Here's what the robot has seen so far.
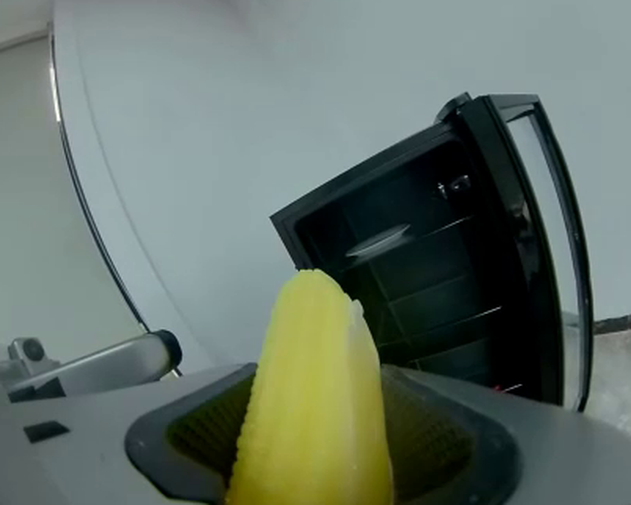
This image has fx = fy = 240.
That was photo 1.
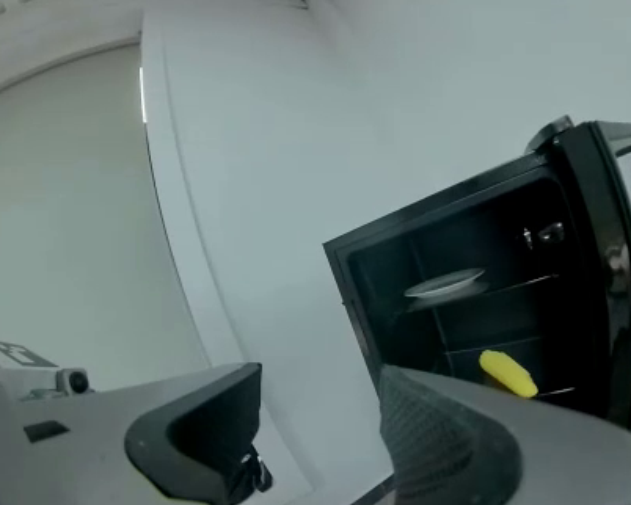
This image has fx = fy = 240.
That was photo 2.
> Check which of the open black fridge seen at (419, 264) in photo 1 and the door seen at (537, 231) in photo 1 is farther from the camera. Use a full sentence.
Seen from the camera, of the open black fridge seen at (419, 264) in photo 1 and the door seen at (537, 231) in photo 1 the further one is the open black fridge.
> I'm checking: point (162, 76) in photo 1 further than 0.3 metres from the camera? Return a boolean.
True
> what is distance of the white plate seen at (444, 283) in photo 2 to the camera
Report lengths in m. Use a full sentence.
The camera sees the white plate seen at (444, 283) in photo 2 at a depth of 0.458 metres.
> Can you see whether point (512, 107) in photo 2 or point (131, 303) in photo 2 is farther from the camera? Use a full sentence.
Between point (512, 107) in photo 2 and point (131, 303) in photo 2, the greater distance from the camera belongs to point (131, 303) in photo 2.
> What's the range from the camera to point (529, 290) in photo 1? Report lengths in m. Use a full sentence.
Measured from the camera, point (529, 290) in photo 1 is 0.288 metres away.
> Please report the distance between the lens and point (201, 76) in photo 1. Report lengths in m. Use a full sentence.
Seen from the camera, point (201, 76) in photo 1 lies at a depth of 0.837 metres.
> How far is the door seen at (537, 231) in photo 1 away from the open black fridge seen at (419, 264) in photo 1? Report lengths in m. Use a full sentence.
Taking depth into account, the door seen at (537, 231) in photo 1 and the open black fridge seen at (419, 264) in photo 1 are 0.415 metres apart.
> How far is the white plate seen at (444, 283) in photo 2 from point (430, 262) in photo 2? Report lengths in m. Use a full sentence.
In the real scene, the white plate seen at (444, 283) in photo 2 and point (430, 262) in photo 2 are separated by 0.094 metres, point to point.
